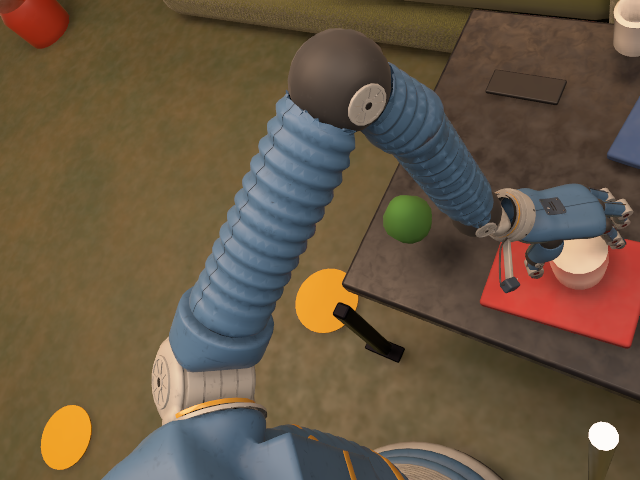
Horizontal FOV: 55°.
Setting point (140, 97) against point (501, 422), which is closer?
point (501, 422)

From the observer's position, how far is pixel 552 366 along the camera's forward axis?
123.4cm

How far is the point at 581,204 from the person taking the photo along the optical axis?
1.036 metres

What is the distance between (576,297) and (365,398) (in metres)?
0.789

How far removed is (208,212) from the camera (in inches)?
92.28

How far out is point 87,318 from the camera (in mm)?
2359

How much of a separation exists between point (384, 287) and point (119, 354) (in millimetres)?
1232

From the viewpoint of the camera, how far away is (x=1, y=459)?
7.363 feet

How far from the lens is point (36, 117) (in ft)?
9.824

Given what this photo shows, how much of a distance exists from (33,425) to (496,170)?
1881mm

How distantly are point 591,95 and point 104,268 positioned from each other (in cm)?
185.1

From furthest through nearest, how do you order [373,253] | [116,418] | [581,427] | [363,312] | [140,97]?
[140,97]
[116,418]
[363,312]
[581,427]
[373,253]

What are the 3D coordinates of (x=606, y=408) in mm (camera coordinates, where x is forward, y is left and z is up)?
(1581, -741, -436)

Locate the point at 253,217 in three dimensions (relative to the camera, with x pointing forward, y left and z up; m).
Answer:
(0.677, 0.074, 0.025)

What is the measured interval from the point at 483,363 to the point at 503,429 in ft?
0.609

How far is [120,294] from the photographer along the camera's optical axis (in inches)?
92.33

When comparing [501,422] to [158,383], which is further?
[501,422]

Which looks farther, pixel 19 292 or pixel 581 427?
pixel 19 292

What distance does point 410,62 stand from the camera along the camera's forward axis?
2267 millimetres

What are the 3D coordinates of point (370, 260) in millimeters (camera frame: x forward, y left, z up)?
(1474, -122, -49)

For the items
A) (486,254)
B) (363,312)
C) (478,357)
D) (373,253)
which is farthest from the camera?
(363,312)

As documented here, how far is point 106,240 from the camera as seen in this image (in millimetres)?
2487

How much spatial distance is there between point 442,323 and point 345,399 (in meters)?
0.612
